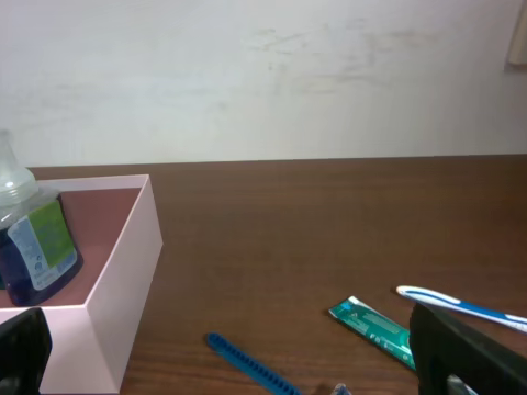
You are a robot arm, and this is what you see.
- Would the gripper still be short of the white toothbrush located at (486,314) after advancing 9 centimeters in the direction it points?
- Yep
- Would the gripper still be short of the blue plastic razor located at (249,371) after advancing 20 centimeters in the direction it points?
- Nope
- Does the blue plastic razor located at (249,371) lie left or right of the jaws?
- Right
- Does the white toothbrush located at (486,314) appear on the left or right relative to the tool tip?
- Right
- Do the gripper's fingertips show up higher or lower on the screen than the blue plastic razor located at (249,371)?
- Higher
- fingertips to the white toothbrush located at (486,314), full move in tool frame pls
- Right: 21.9 centimeters / down: 13.8 centimeters / forward: 15.4 centimeters
